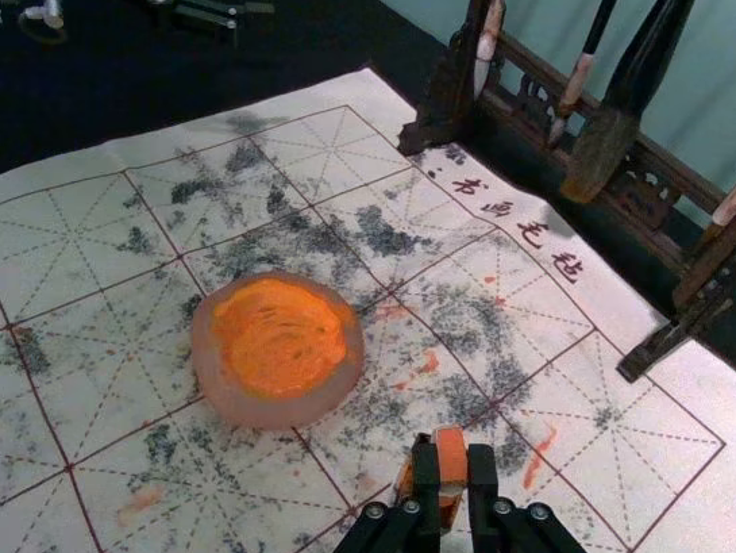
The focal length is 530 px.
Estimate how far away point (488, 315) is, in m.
0.340
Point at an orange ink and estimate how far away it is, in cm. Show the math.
Pixel: (278, 330)
Edge pixels: (236, 376), (317, 295)
Size in the image = sqrt((317 - 236)**2 + (376 - 295)**2) = 115 px
Real size ~ 6.6 cm
Distance from the camera = focal length * real size / size in the image = 530 * 6.6 / 115 = 30.4 cm
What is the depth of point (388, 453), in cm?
28.0
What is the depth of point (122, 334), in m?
0.304
